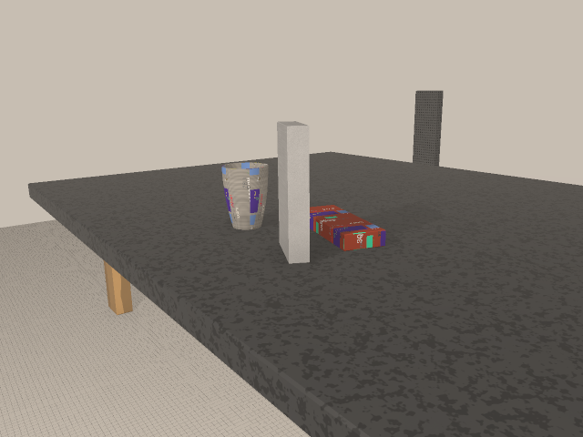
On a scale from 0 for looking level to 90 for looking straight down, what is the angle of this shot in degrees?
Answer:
14
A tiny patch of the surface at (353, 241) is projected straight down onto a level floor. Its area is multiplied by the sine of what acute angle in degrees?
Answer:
0
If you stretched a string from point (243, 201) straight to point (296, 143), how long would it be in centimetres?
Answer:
16.6
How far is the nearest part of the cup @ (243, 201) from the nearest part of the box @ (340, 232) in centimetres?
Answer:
4.7
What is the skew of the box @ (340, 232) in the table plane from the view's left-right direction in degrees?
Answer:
70
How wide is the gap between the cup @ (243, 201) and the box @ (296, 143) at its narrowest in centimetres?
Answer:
6.4
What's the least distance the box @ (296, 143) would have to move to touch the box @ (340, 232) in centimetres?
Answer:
3.5
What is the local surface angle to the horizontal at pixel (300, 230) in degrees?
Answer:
90
